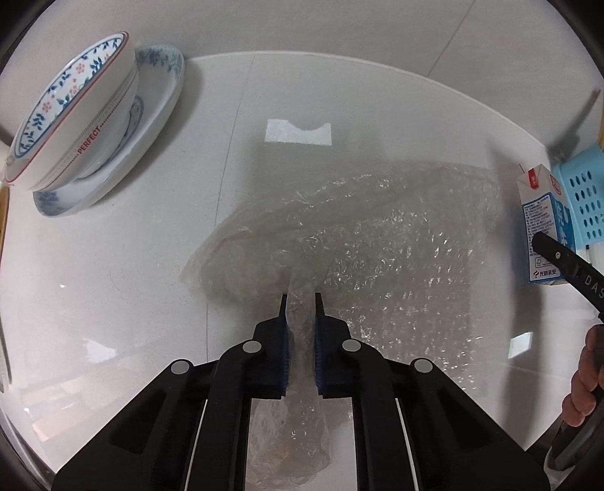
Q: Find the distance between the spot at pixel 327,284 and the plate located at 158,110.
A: Approx. 17.1 centimeters.
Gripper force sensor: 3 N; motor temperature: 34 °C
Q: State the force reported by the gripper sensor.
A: 3 N
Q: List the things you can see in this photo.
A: In view are bubble wrap, a patterned bowl, a plate, a small carton, a light blue plastic item with holes, a black gripper and part of a hand.
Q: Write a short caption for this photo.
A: A black gripper holds a sheet of clear bubble wrap over a glossy white surface.
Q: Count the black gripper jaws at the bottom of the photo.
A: There are two black gripper jaws.
